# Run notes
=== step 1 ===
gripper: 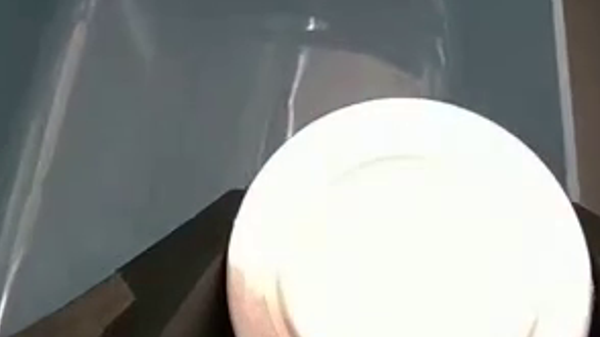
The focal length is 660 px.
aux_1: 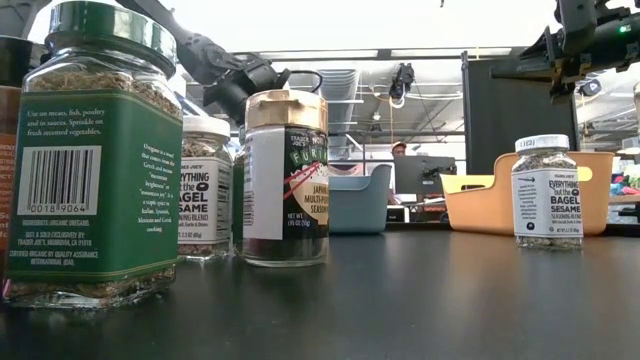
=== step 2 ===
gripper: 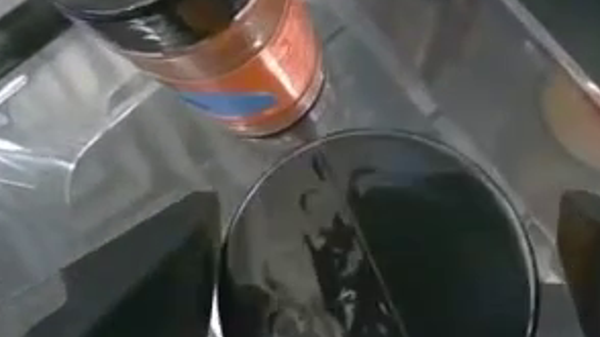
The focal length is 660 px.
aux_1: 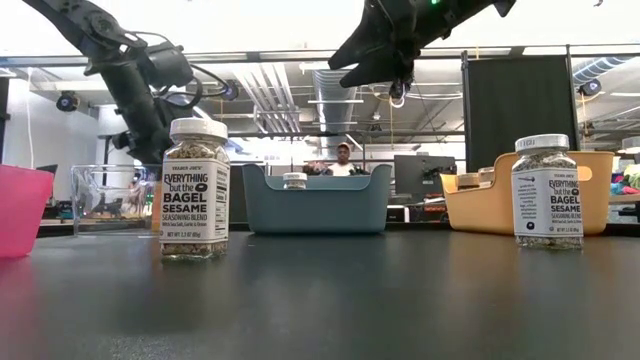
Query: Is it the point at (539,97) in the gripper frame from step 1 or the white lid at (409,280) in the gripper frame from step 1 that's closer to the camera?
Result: The white lid at (409,280) in the gripper frame from step 1
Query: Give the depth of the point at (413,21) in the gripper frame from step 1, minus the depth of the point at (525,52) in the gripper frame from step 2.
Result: 48 millimetres
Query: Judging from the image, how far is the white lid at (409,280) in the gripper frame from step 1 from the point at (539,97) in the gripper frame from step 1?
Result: 115 millimetres
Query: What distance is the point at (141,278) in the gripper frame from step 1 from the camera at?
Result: 75 millimetres
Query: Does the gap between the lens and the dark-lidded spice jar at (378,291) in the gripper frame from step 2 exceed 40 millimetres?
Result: Yes
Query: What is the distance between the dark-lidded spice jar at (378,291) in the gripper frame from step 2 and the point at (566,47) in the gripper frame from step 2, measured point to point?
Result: 144 millimetres
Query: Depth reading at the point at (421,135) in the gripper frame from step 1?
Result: 86 millimetres
